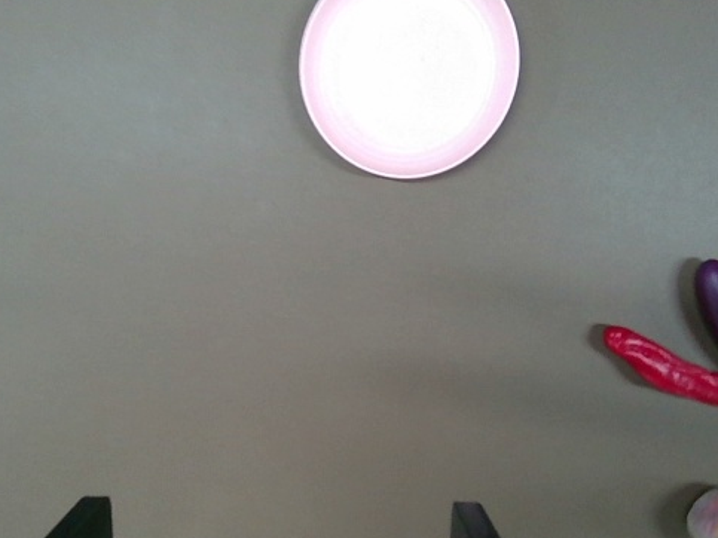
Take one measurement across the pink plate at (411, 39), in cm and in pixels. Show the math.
Actual size ~ 19.9 cm
Edge pixels: (301, 66), (518, 66)
Size in the image = 518 - 301 = 217 px
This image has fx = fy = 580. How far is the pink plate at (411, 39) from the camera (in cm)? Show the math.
Depth = focal length * actual size / size in the image = 580 * 19.9 / 217 = 53.2 cm
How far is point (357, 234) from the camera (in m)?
0.580
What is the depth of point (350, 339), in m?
0.603
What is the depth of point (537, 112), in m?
0.547
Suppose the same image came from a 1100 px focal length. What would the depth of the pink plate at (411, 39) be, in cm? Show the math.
Depth = focal length * actual size / size in the image = 1100 * 19.9 / 217 = 100.9 cm
